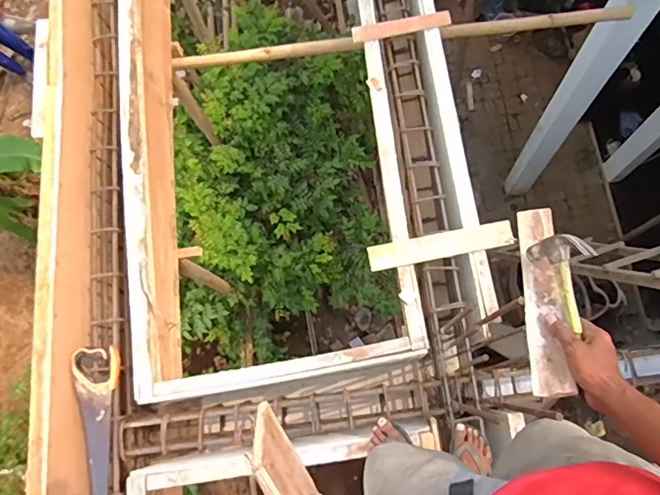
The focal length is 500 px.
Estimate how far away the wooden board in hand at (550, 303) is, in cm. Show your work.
Opposite edges: (531, 209), (556, 397)
Physical span ≈ 29.1 cm
Span in the image = √((556 − 531)² + (397 − 209)²) = 190 px
Distance from the camera = focal length × physical span ÷ span in the image = 500 × 29.1 ÷ 190 = 76.6 cm
